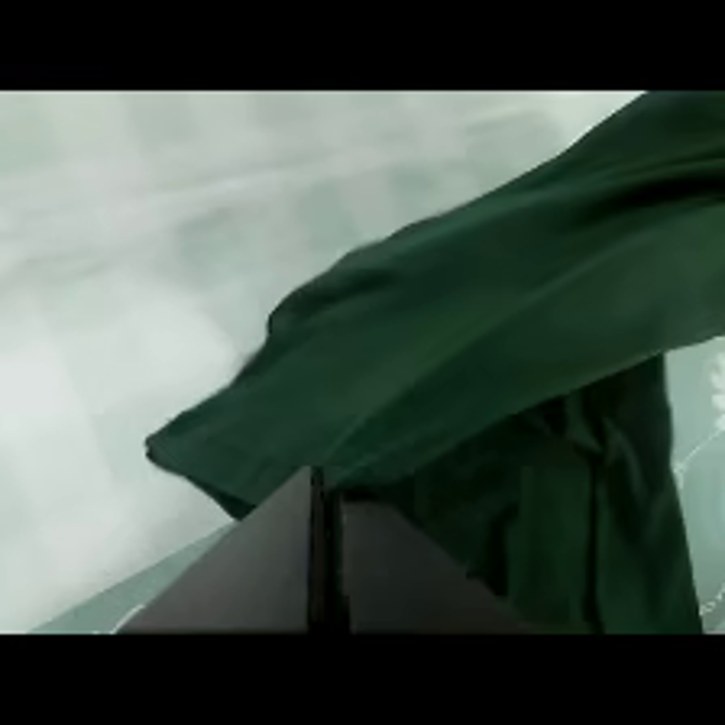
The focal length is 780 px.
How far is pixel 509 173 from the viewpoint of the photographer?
55.2cm

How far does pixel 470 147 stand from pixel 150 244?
0.25 metres

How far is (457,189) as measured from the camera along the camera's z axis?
521mm

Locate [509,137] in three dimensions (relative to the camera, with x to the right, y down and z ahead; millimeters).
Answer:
(123, -171, 557)

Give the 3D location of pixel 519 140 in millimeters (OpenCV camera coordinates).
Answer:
(131, -170, 563)

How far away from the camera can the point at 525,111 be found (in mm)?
572

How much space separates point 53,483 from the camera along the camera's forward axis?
1.135 ft

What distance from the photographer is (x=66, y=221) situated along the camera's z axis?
37.0 cm

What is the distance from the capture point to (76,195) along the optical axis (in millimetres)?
375

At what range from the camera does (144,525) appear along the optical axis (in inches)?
14.40

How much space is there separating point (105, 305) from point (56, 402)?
0.174 ft

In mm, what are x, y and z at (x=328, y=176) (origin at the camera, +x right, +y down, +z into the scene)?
(-6, -118, 462)

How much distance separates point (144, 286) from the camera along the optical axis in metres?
0.39

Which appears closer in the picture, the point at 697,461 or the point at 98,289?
the point at 98,289

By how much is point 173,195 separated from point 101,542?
0.18 m

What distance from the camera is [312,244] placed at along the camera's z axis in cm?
44.8

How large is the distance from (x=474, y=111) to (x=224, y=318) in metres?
0.26

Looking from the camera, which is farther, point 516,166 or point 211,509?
point 516,166

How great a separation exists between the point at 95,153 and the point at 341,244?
0.481 feet

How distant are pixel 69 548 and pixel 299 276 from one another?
190 mm
